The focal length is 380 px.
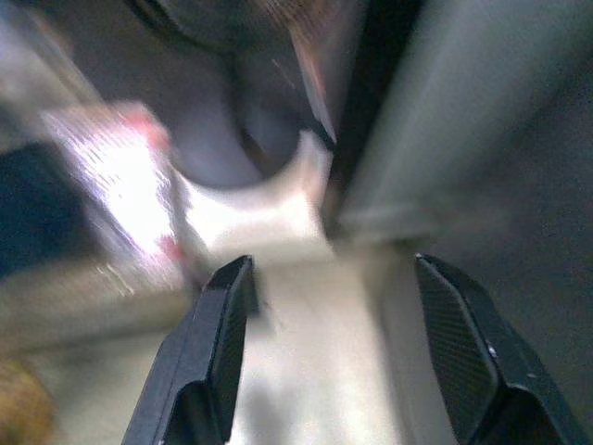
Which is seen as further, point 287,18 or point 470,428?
point 287,18

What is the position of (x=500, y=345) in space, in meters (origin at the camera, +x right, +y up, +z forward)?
(0.040, -0.025, 0.074)

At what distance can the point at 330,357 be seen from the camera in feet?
2.362

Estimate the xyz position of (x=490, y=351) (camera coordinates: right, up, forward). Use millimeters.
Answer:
(37, -26, 73)

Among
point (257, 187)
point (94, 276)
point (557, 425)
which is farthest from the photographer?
point (257, 187)

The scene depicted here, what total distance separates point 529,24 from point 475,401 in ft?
1.528

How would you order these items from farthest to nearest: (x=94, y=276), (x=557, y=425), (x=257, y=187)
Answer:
(x=257, y=187), (x=94, y=276), (x=557, y=425)

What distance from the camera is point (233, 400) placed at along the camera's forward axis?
0.082 meters

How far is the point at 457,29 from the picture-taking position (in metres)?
0.405

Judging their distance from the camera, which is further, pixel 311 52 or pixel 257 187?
pixel 257 187

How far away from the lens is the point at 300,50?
2.181ft

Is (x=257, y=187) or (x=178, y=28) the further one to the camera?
(x=257, y=187)

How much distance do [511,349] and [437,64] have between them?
0.446 meters

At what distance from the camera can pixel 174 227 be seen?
1.872 ft

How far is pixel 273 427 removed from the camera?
24.96 inches

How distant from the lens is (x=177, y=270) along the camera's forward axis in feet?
1.823

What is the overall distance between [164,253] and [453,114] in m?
0.456

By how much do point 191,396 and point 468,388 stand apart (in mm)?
56

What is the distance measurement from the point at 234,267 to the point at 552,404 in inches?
2.95

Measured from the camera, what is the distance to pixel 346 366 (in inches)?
28.21

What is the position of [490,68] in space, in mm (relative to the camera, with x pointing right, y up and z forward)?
(233, 183, 453)

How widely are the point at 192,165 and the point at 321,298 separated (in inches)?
16.66

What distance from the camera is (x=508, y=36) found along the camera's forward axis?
0.418 metres
